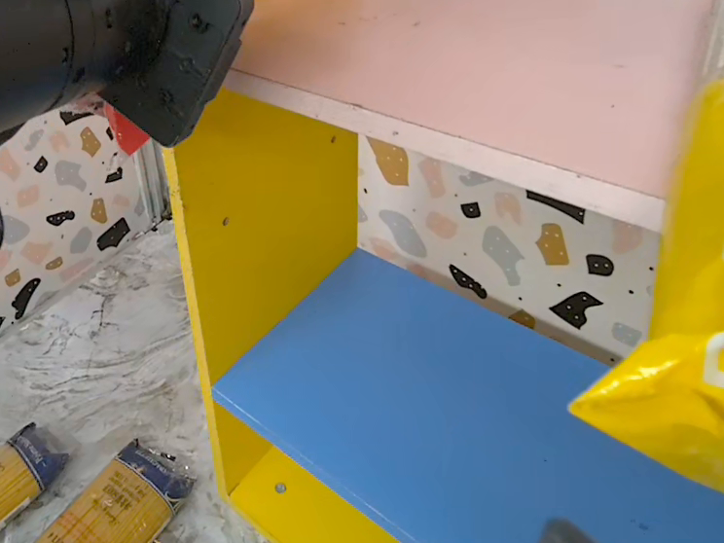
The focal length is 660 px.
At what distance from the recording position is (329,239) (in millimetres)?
582

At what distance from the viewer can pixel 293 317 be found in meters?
0.563

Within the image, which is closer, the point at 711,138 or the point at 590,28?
the point at 711,138

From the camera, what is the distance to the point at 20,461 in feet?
1.865

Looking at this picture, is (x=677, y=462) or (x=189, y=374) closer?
(x=677, y=462)

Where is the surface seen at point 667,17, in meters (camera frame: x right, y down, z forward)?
(0.144, -0.119, 0.350)

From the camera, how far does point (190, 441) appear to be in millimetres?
641

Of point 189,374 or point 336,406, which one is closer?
point 336,406

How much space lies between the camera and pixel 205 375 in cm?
50.3

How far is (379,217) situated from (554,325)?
19.3 cm

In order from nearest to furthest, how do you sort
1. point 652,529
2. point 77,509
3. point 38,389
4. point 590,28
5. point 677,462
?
1. point 677,462
2. point 590,28
3. point 652,529
4. point 77,509
5. point 38,389

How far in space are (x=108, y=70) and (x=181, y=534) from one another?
471mm

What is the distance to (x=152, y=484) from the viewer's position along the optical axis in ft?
1.889

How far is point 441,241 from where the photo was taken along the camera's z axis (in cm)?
70.5

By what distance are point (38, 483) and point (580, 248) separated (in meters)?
0.515

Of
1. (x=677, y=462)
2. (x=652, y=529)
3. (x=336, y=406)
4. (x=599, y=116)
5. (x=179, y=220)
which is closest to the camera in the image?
(x=677, y=462)

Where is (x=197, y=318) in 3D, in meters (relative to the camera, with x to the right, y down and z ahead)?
(-0.121, 0.032, 0.465)

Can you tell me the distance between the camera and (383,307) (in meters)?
0.579

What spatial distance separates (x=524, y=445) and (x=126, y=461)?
0.337 m

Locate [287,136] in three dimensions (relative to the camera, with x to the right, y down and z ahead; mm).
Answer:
(-56, -92, 472)

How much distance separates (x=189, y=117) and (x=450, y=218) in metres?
0.467

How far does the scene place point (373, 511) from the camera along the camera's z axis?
0.451 meters

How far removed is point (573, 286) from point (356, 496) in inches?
11.86
